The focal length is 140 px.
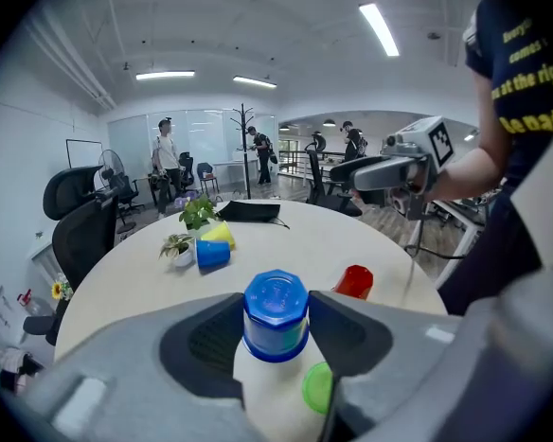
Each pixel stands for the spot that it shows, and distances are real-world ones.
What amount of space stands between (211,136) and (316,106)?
3.20 meters

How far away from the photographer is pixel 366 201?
0.24 m

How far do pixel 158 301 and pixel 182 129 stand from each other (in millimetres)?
4543

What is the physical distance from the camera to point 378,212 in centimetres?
249.8

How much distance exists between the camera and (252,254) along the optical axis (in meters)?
0.37

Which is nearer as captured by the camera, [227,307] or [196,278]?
[227,307]

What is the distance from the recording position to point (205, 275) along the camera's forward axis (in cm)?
29.4

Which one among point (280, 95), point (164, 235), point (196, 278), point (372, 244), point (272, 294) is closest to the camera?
point (272, 294)

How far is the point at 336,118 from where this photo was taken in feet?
11.50

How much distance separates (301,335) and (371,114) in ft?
14.18

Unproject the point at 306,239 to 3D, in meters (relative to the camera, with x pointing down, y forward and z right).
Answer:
(0.057, 0.424, 0.090)

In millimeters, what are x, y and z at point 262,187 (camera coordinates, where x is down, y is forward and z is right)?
(-950, 4002, -392)

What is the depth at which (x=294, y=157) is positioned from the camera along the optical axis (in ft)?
16.34

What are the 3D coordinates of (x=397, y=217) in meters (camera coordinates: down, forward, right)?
(-0.081, 2.317, 2.372)

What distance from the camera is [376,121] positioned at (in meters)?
2.69

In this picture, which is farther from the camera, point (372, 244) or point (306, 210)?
point (306, 210)

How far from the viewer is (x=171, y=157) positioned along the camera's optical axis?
84.28 inches

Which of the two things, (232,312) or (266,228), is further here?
(266,228)

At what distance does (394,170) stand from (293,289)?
18.1 centimetres

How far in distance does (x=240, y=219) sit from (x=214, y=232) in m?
0.18

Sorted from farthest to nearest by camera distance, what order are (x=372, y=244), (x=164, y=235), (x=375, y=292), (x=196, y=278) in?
1. (x=164, y=235)
2. (x=372, y=244)
3. (x=196, y=278)
4. (x=375, y=292)

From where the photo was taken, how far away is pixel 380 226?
6.651 ft

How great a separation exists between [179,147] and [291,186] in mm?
3347
